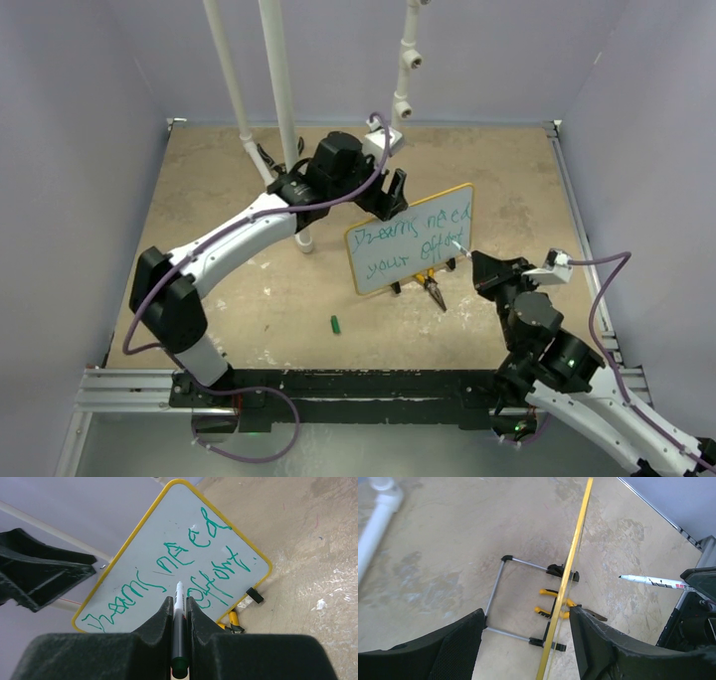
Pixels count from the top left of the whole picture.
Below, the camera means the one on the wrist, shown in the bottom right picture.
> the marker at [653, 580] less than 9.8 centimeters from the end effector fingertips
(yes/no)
no
